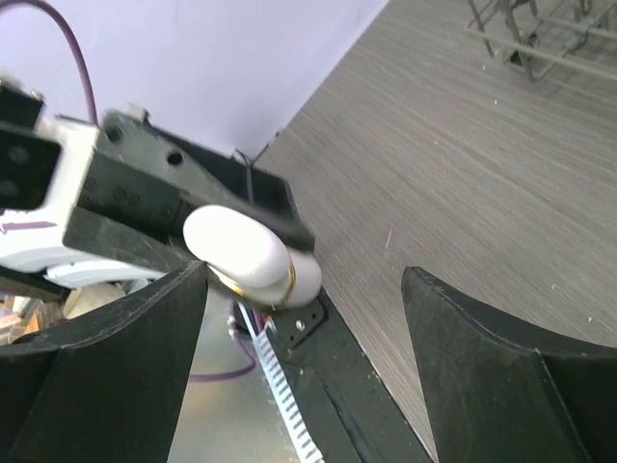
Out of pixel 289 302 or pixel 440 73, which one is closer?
pixel 289 302

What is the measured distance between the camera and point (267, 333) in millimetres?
491

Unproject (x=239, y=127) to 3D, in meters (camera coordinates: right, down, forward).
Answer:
(-0.129, -0.190, 0.694)

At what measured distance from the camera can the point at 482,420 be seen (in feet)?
0.268

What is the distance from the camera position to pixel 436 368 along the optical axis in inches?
4.36

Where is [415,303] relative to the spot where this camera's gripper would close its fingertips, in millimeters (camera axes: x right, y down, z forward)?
(40, 7, -17)

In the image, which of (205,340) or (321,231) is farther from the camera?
(205,340)

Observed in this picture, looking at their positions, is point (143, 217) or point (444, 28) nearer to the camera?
point (143, 217)

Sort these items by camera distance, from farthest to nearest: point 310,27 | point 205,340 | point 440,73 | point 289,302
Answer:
point 310,27 > point 205,340 > point 440,73 > point 289,302

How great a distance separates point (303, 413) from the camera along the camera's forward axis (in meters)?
0.415

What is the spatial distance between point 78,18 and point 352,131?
1.303 ft

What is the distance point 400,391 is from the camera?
35.7 centimetres

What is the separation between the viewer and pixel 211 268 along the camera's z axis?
0.503 feet

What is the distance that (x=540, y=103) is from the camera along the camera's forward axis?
0.371 m

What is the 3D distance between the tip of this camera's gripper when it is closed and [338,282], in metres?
0.308

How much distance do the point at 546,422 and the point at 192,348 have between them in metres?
0.109

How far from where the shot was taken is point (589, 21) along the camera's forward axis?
341 mm

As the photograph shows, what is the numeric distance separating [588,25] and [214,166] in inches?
14.25

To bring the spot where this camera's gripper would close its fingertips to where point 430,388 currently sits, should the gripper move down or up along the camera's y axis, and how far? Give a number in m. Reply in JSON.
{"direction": "down", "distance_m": 0.030}

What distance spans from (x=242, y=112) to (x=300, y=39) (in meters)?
0.159

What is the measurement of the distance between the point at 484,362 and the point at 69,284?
51.9cm

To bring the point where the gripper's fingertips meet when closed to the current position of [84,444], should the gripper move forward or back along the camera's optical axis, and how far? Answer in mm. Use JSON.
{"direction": "back", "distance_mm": 76}

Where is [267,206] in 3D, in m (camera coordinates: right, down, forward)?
(-0.023, -0.013, 0.202)

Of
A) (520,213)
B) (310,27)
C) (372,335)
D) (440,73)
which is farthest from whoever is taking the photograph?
(310,27)

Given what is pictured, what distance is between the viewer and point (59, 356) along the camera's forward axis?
6.3cm

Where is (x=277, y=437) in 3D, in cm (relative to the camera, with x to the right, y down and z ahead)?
(-3.7, 23.4, 42.5)
